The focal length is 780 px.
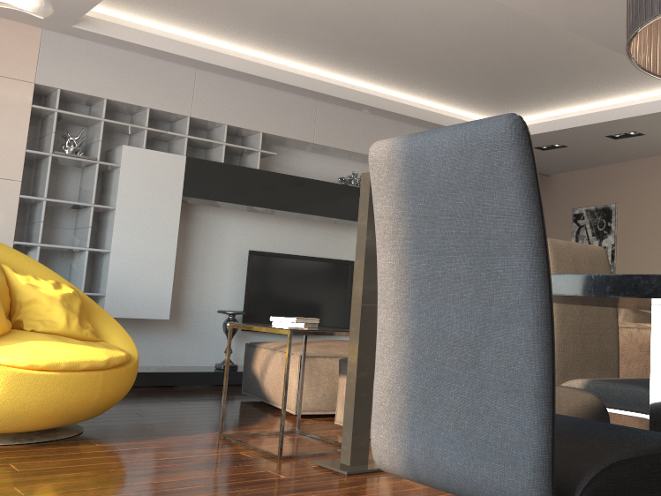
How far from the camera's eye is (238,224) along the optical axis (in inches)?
276

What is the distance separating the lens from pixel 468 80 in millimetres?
6616

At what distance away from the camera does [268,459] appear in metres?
3.51

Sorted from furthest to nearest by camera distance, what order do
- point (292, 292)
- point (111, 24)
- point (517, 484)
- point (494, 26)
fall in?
point (292, 292) > point (111, 24) > point (494, 26) > point (517, 484)

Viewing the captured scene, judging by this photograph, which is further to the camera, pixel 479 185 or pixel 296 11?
pixel 296 11

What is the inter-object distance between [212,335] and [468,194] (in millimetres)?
5903

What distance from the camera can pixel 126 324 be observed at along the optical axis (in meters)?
6.48

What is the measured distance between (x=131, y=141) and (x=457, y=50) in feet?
8.79

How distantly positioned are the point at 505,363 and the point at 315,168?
643 cm

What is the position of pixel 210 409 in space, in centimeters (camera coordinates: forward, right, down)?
(503, -73, 99)

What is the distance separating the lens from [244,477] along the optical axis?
123 inches

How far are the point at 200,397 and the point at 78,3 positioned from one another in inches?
107

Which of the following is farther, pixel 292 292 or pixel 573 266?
pixel 292 292

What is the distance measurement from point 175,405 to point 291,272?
7.30 ft

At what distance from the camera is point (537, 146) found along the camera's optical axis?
807 centimetres

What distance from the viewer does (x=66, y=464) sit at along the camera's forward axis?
3287 mm

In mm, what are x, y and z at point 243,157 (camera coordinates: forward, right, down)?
(6938, -749, -794)

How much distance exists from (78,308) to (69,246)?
5.33 ft

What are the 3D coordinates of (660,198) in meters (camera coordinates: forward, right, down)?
(7.92, 3.53, -0.53)

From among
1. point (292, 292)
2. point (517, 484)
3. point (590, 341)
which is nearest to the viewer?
point (517, 484)

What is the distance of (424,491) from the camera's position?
299 cm

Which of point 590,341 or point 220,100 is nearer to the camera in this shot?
point 590,341

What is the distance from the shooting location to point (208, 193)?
6445 mm
